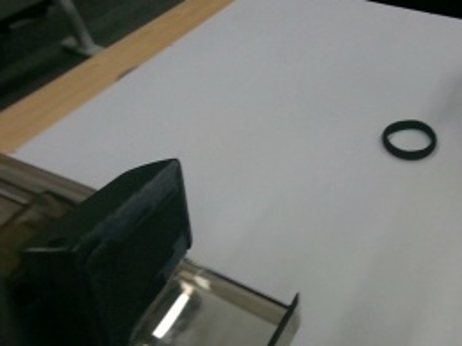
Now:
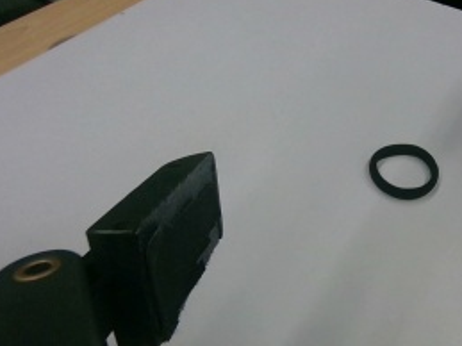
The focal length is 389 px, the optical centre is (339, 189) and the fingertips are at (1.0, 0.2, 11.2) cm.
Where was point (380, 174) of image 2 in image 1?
[391, 143]
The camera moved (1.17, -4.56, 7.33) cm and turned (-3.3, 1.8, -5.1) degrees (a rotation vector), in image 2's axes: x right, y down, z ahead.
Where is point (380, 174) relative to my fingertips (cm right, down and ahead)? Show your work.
Match in image 1: (391, 143)
Lens distortion: small
Without the rotation = (391, 143) rotated by (3.3, -1.8, 5.1) degrees = (384, 125)
Shift in y = 125 − 174 = -49 px
Pixels from centre = 125 − 189 = -64 px
Depth = (focal length × move down − pixels from centre × move ahead) ÷ shift = (389 × (-4.56) − (-64) × 7.33) ÷ (-49) = (-1773.84 − (-469.12)) ÷ (-49) = -1304.72 ÷ (-49) = 26.6 cm
Right of the camera = (x − centre x) × depth ÷ focal length = (380 − 339) × 26.6 ÷ 389 = 2.8 cm
Down from the camera = (y − centre y) × depth ÷ focal length = (174 − 189) × 26.6 ÷ 389 = -1.0 cm
From the fingertips = (right, down, depth) − fingertips = (2.8, -1.0, 26.6) − (1.0, 0.2, 11.2) = (1.8, -1.2, 15.4) cm
Between the fingers? no
